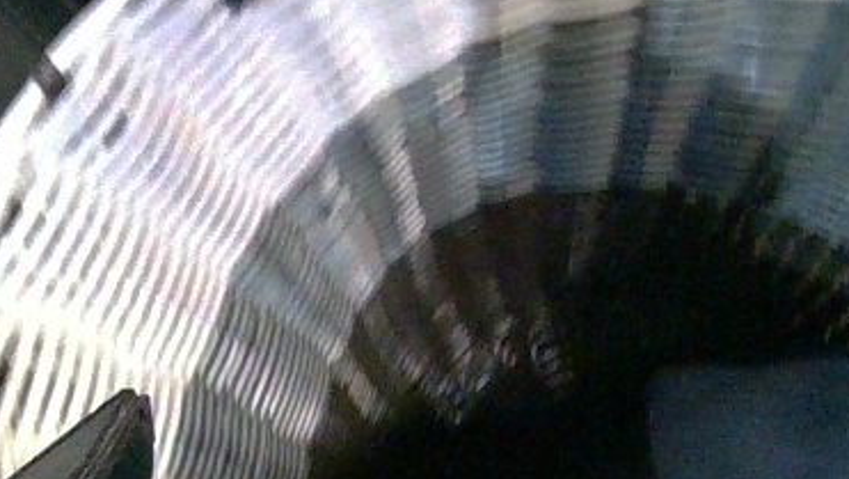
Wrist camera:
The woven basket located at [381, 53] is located 24 cm from the end effector's fingertips.
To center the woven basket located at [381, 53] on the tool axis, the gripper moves 2 cm left and 5 cm down.
